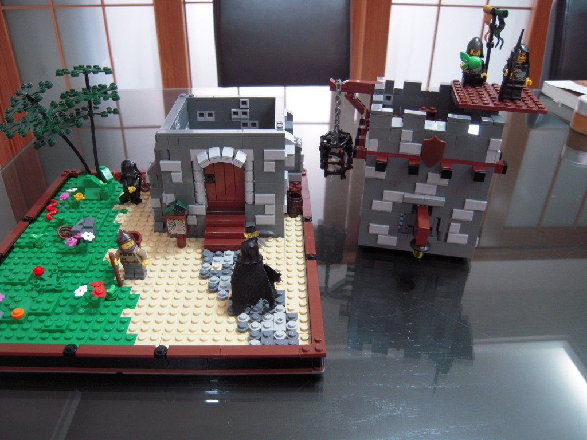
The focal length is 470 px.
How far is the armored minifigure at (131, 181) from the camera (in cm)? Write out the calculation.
Endpoints: (130, 160), (130, 202)
True size ≈ 3.9 cm
Apparent size = 202 − 160 = 42 px
Distance = focal length × true size ÷ apparent size = 470 × 3.9 ÷ 42 = 43.6 cm
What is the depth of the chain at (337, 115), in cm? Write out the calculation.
Endpoints: (339, 79), (335, 143)
True size ≈ 5.9 cm
Apparent size = √((339 − 335)² + (143 − 79)²) = 64 px
Distance = focal length × true size ÷ apparent size = 470 × 5.9 ÷ 64 = 43.3 cm
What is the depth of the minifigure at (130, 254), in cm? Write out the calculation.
Endpoints: (131, 231), (131, 279)
True size ≈ 3.5 cm
Apparent size = 279 − 231 = 48 px
Distance = focal length × true size ÷ apparent size = 470 × 3.5 ÷ 48 = 34.3 cm
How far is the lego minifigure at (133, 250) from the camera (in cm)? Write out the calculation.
Endpoints: (131, 231), (131, 279)
True size ≈ 3.5 cm
Apparent size = 279 − 231 = 48 px
Distance = focal length × true size ÷ apparent size = 470 × 3.5 ÷ 48 = 34.3 cm
